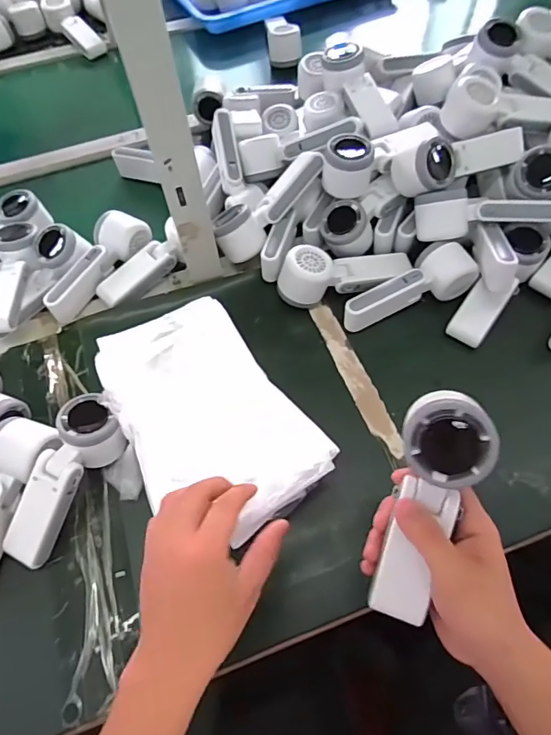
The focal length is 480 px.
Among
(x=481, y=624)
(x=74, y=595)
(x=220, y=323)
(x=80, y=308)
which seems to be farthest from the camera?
(x=80, y=308)

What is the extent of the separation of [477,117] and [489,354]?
282 millimetres

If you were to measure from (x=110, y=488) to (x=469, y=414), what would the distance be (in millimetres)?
351

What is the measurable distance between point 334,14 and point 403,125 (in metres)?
0.622

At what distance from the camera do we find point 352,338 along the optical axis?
568 mm

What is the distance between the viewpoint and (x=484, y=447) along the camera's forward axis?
0.304 m

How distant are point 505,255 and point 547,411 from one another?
0.567 feet

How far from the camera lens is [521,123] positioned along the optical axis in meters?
0.585

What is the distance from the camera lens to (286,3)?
37.52 inches

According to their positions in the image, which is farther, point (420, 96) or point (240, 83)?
point (240, 83)

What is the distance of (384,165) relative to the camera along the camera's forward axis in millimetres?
580

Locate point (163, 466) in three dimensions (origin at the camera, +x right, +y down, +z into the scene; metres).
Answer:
(-0.105, 0.093, 0.449)

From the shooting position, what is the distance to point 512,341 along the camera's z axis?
55.0 cm

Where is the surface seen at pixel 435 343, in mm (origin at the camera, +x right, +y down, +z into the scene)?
(187, -28, 558)

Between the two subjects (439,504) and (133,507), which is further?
(133,507)

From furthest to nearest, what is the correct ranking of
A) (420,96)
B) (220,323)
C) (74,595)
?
(420,96)
(220,323)
(74,595)

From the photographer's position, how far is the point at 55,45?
98.0 cm

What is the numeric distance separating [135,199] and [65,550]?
550mm

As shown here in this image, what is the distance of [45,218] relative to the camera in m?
0.666

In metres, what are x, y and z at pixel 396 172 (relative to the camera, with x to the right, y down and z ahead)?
(0.142, -0.229, 0.561)

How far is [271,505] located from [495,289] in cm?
34.5

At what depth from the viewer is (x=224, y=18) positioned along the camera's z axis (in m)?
0.934

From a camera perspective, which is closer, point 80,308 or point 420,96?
point 80,308
